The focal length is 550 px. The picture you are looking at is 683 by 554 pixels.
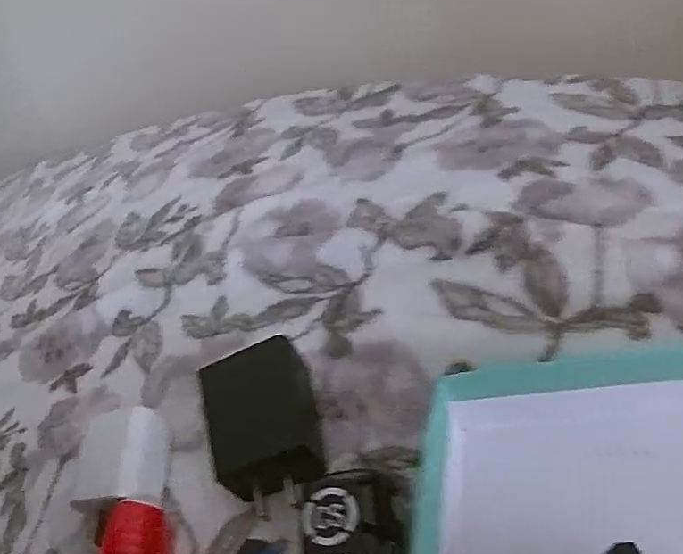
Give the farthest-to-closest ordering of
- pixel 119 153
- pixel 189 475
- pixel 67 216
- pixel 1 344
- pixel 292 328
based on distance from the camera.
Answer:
pixel 119 153
pixel 67 216
pixel 1 344
pixel 292 328
pixel 189 475

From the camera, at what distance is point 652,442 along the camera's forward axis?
15.4cm

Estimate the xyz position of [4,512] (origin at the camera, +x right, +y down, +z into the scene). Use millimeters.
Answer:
(-193, 113, 242)

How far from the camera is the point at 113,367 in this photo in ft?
0.938

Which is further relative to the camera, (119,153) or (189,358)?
(119,153)

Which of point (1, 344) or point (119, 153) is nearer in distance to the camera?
point (1, 344)

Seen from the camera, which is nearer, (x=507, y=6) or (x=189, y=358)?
(x=189, y=358)

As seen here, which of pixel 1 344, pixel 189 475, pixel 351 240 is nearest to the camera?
pixel 189 475

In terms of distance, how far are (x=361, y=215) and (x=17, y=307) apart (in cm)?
29.5

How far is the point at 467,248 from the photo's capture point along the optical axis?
0.248 m

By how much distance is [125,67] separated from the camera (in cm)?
55.2

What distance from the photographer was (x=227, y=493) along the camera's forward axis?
20.3 cm

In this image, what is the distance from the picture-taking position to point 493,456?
17.2cm

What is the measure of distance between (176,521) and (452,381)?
0.127m

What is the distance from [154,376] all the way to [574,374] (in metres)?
0.202

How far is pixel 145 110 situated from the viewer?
1.908 ft

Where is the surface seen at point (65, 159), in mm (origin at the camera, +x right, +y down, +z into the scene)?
(-351, -165, 629)

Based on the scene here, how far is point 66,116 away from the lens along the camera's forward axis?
633 millimetres

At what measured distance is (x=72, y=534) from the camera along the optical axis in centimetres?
21.5

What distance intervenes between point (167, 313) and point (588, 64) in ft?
1.149

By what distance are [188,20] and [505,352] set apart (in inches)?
18.10

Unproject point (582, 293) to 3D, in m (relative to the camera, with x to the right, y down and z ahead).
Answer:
(0.097, 0.004, 0.209)
